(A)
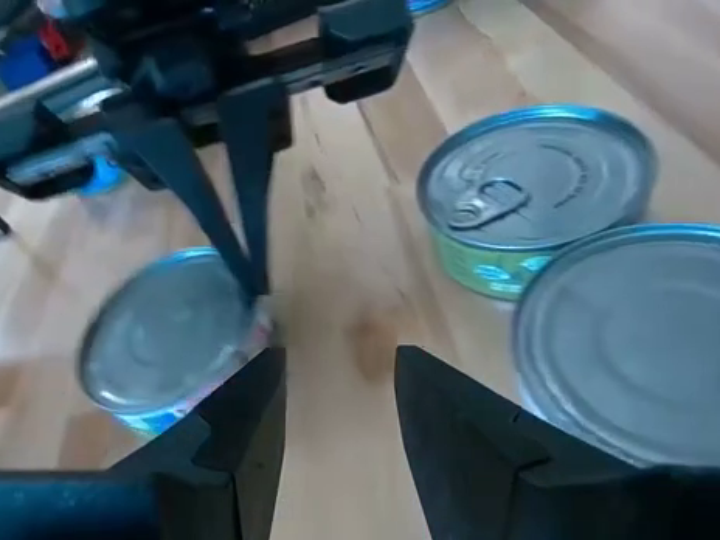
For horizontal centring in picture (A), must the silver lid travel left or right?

left

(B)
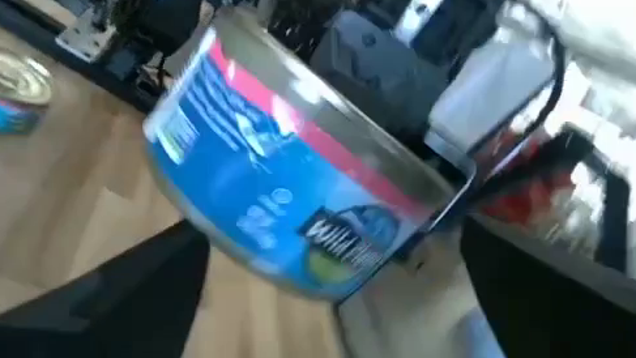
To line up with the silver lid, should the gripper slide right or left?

left

